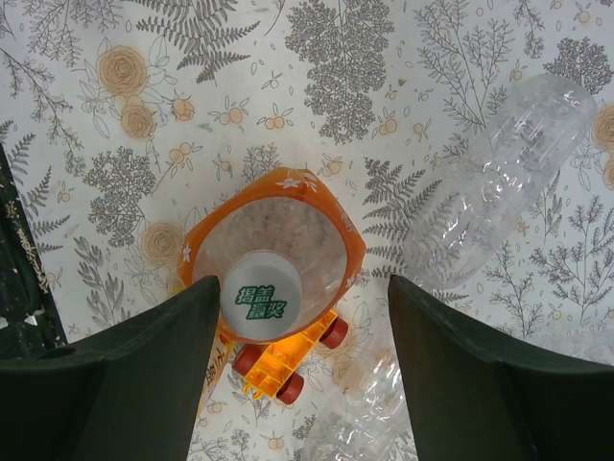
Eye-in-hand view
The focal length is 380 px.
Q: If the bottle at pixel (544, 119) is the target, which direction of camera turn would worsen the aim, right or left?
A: Left.
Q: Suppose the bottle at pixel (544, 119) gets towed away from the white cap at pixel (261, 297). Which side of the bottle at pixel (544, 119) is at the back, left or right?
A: Left.
